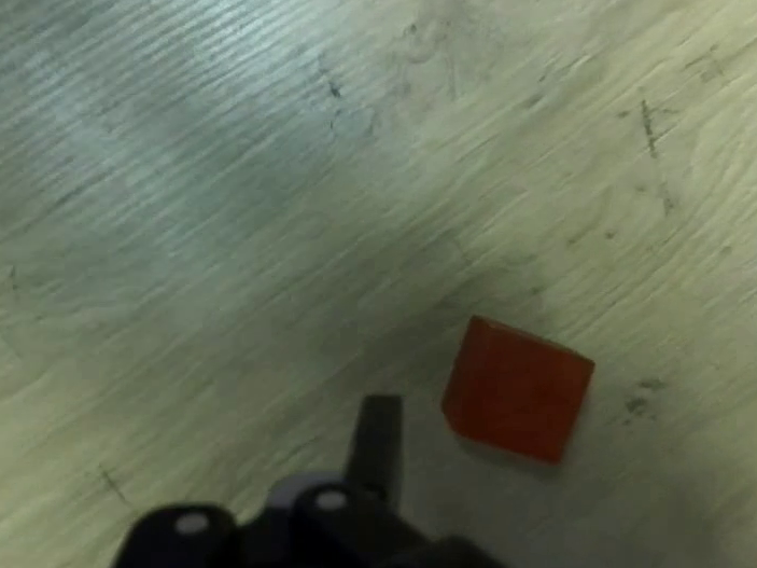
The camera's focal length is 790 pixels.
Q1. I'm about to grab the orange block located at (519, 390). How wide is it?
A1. My estimate is 53 millimetres.

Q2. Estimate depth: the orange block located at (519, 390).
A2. Somewhere near 302 millimetres.

